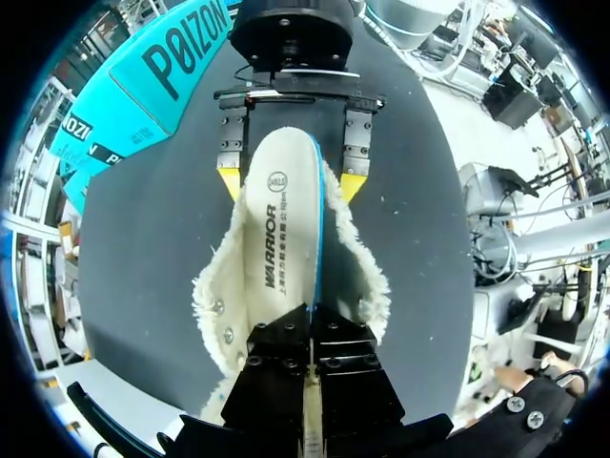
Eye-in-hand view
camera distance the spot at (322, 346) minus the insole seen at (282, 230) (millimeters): -44
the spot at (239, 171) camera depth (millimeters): 143
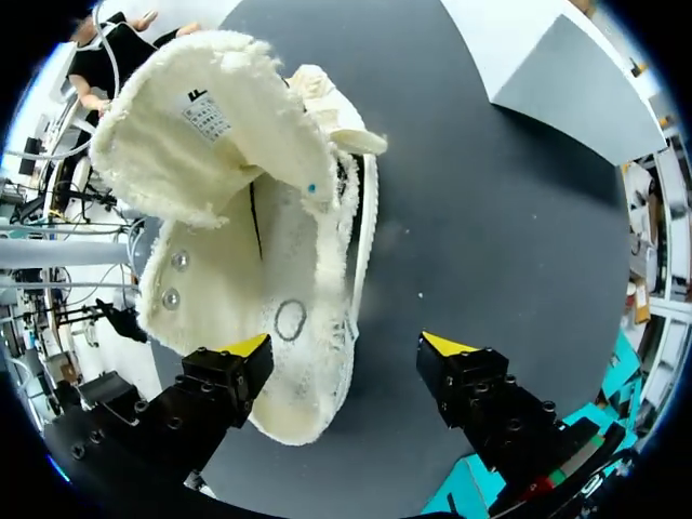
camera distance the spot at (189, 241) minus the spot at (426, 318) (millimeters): -69
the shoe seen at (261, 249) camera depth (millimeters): 157
